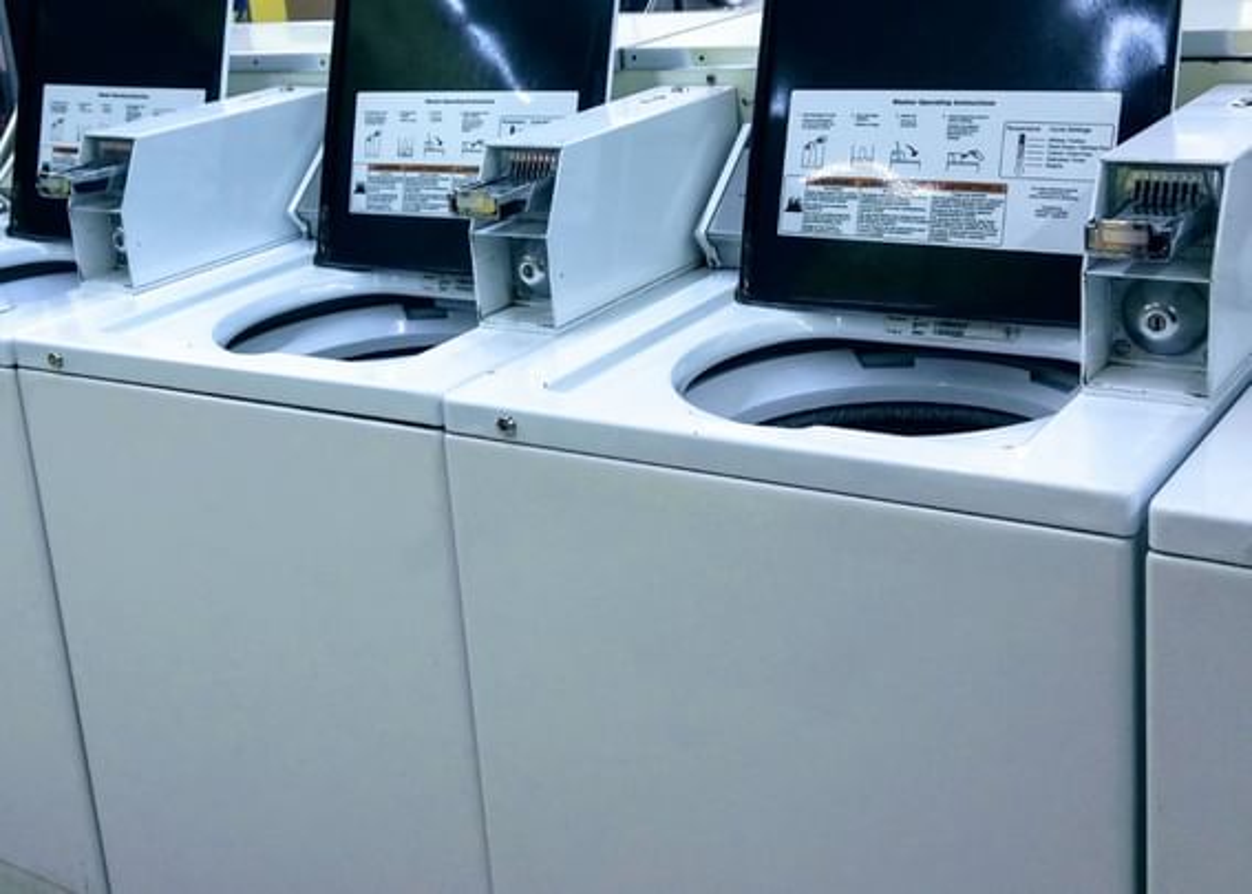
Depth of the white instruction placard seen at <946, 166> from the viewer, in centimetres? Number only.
207.9
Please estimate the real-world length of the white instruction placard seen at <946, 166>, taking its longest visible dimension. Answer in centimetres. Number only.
27.4
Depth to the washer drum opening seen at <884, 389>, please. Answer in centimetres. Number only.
215.4
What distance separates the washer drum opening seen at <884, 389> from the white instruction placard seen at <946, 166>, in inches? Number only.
8.4
